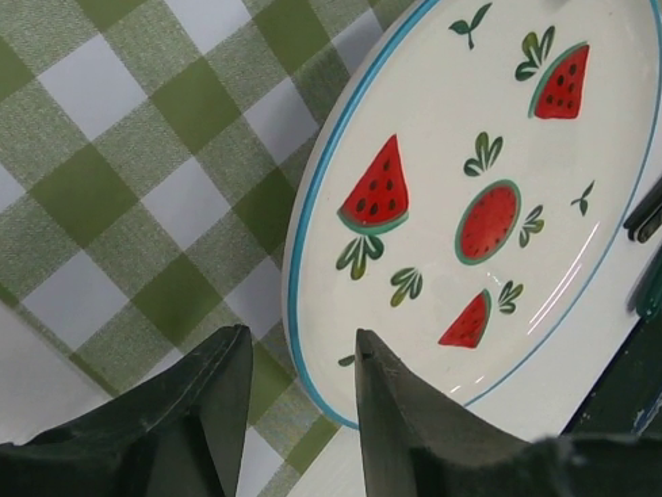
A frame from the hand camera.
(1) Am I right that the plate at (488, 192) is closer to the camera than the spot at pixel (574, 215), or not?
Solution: Yes.
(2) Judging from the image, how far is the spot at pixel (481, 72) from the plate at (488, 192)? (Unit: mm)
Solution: 55 millimeters.
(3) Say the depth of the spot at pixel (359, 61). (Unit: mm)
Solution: 225 millimeters.
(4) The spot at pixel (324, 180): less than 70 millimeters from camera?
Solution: No.
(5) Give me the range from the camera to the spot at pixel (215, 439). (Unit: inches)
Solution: 4.0 inches.
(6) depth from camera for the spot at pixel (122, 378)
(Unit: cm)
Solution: 18.3 centimeters.
